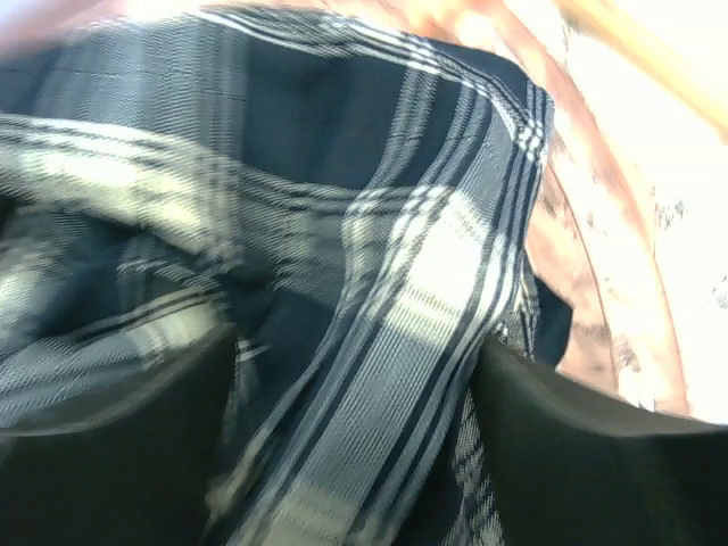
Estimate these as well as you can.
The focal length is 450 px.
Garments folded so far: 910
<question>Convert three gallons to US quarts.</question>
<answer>Three gallons is 12 US quarts.</answer>
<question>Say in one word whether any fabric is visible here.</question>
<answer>Yes</answer>
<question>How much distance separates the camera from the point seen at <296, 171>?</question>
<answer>Maybe 5.8 inches.</answer>
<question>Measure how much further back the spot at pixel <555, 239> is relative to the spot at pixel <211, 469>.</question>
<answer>About 6.8 inches further away.</answer>
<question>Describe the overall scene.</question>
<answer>A crumpled piece of dark plaid fabric with white and grey stripes fills most of the view. Two dark, blurry gripper fingers reach in from the lower corners. Behind the fabric are a pinkish curved surface and a bright, pale area on the right.</answer>
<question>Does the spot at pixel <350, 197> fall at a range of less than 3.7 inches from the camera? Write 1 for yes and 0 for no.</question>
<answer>0</answer>
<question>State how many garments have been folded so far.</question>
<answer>910 garments</answer>
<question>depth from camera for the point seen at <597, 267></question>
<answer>Roughly 11.4 inches.</answer>
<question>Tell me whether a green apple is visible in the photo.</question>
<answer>No, there is no green apple in view.</answer>
